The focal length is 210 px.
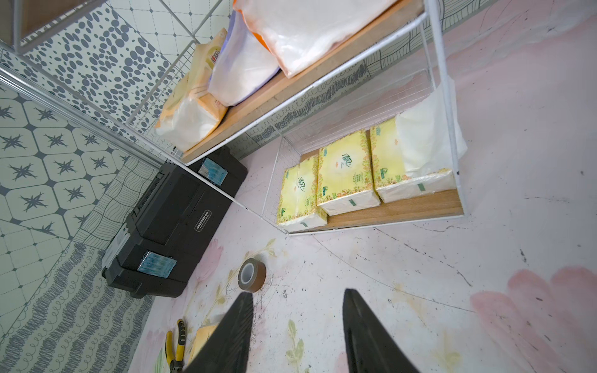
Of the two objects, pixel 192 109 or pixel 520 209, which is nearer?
pixel 192 109

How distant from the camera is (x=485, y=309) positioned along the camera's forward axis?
21.9cm

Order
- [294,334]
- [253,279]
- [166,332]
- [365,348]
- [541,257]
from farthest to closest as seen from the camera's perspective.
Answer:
[166,332], [253,279], [294,334], [541,257], [365,348]

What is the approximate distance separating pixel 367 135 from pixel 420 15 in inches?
9.90

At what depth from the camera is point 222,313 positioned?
448 mm

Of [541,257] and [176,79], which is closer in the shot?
[541,257]

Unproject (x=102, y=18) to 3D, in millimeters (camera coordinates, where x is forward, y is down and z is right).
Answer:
(486, -357, -451)

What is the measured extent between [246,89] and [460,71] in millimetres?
399

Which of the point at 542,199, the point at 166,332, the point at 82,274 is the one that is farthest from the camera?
the point at 82,274

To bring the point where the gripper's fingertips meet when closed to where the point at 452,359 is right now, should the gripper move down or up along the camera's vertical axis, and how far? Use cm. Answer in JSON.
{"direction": "down", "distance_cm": 12.0}

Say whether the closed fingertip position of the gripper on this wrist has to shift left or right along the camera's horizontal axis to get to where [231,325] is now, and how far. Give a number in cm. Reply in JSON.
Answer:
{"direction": "left", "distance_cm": 2.3}

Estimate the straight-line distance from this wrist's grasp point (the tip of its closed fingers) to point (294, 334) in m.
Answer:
0.292

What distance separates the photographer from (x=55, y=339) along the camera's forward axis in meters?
0.512

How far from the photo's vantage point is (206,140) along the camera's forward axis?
0.251m

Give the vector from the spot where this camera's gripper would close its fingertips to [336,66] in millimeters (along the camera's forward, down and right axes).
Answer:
(53, -127, 29)

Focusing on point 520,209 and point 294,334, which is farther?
point 294,334

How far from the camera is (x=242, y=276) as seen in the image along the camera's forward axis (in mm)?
429

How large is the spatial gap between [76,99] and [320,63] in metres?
0.875

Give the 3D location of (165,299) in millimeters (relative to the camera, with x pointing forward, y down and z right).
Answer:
(616, 323, -384)

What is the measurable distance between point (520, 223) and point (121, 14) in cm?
80.5

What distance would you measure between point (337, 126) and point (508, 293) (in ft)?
1.308

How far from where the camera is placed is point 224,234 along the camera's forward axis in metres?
0.594

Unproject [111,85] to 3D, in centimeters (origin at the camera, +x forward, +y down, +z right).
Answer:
(61.0, -26.5, -54.0)

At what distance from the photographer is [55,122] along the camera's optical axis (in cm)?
64.5

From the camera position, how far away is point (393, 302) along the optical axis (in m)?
0.270

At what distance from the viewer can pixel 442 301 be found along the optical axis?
9.54 inches

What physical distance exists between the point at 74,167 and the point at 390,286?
90.8cm
